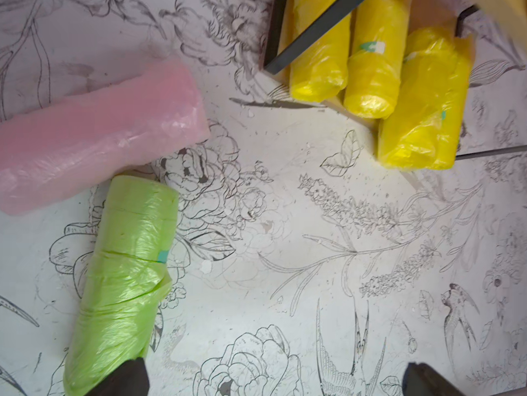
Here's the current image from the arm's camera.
[request] If the green roll @ (128, 278) were shoved to the right across the picture, would it head toward the middle or the edge? Answer in JSON.
[reply] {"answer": "the middle"}
[request] Suppose a robot labels objects in order along a horizontal pass, and the green roll @ (128, 278) gets an earlier label than the yellow roll @ (319, 69). Did it start at the left or right? Answer in JSON.
[reply] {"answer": "left"}
[request] Exchanging the yellow roll @ (319, 69) with the pink roll @ (55, 151), does the yellow roll @ (319, 69) travel toward the image's right or left side? Answer in JSON.
[reply] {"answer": "left"}
